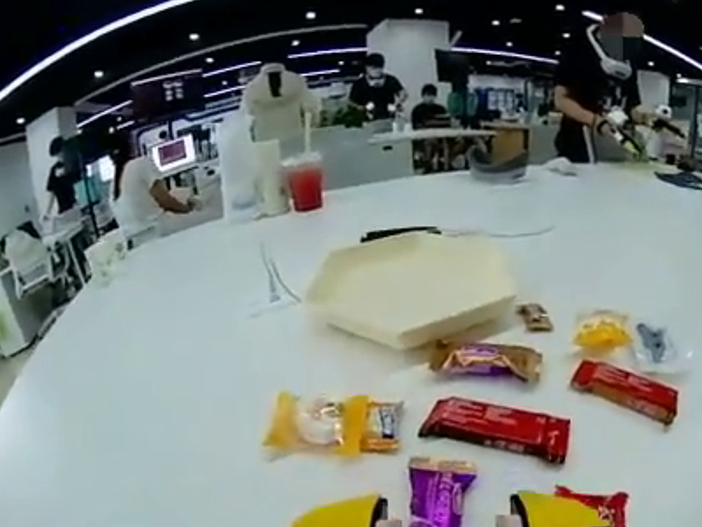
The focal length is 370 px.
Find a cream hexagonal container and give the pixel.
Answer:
(409, 287)

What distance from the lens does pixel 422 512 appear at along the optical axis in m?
0.151

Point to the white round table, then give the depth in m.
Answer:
(132, 417), 0.283 m

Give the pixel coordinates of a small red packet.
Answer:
(597, 505)

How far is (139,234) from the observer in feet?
5.641

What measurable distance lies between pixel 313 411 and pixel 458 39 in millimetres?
6355

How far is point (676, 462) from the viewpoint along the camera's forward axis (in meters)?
0.135

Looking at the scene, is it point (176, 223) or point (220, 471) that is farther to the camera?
point (176, 223)

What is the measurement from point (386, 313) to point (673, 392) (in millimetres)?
263

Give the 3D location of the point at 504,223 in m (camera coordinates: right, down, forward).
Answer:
(0.250, -0.071, 0.575)

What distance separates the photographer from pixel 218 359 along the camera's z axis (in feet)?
1.132

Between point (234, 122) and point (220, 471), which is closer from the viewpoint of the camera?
point (220, 471)

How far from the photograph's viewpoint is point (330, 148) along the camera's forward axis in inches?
61.76

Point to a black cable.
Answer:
(378, 236)

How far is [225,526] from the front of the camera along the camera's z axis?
0.175 meters

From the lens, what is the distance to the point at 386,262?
45.1cm

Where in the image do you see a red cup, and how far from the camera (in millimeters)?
[304,181], 806 millimeters

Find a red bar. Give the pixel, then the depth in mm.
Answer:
(497,427), 195 mm

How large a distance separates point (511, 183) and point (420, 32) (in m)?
5.450

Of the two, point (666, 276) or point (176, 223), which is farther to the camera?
point (176, 223)

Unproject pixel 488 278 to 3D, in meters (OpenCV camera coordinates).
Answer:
(0.134, 0.013, 0.344)

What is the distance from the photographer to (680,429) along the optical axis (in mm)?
156

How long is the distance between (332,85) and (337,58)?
0.544m
